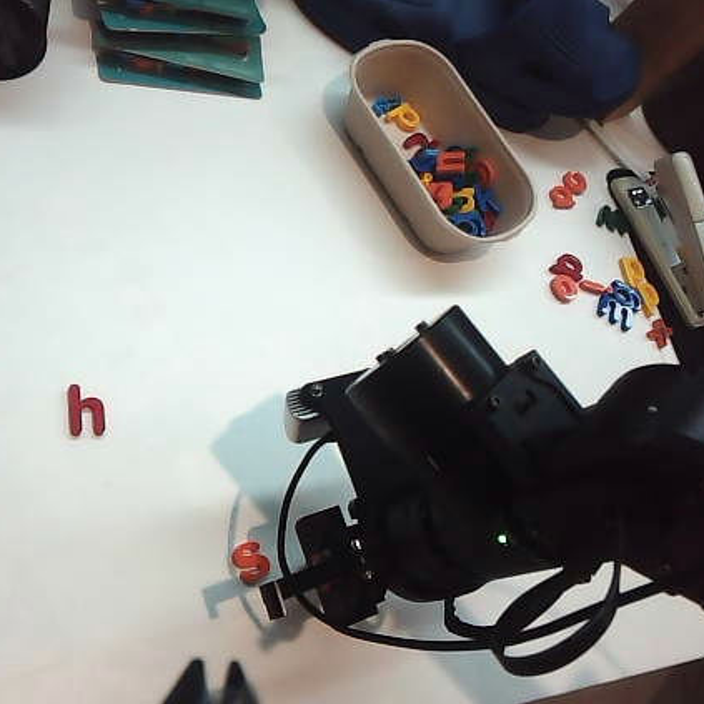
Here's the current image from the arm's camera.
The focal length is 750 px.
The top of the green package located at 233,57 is 0.6 inches above the tabletop.
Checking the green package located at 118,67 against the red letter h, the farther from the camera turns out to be the green package.
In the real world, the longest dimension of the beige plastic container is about 7.4 inches.
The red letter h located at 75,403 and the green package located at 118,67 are 10.6 inches apart.
